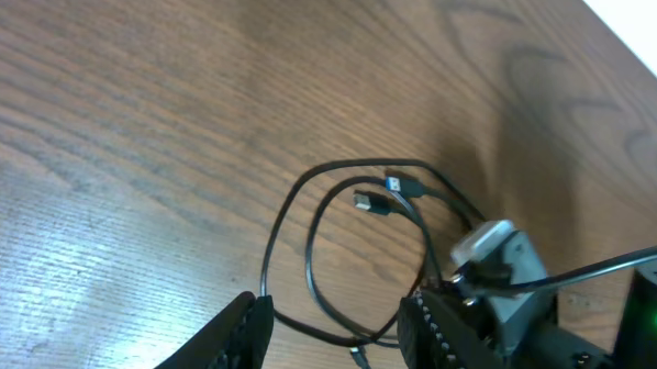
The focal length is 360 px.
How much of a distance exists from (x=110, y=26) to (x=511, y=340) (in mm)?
338

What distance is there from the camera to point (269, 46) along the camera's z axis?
264 mm

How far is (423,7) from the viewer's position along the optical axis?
30.6 cm

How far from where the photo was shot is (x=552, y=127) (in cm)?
39.1

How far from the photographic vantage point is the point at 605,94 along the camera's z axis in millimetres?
417

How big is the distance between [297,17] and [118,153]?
15.9cm

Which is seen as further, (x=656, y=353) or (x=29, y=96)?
(x=29, y=96)

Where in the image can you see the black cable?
(309,256)

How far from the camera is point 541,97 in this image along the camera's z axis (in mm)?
377

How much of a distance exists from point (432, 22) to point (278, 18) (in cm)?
13.9

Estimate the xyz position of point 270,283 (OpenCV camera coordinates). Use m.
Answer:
(-0.047, 0.082, 0.296)

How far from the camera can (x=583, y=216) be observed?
440mm

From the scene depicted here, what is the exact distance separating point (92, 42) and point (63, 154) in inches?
2.86

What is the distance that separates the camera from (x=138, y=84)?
0.778ft

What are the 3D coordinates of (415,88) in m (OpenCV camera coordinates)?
(0.078, -0.086, 0.317)

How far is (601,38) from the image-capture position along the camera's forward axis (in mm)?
398

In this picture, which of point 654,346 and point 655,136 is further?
point 655,136

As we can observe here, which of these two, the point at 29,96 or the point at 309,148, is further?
the point at 309,148
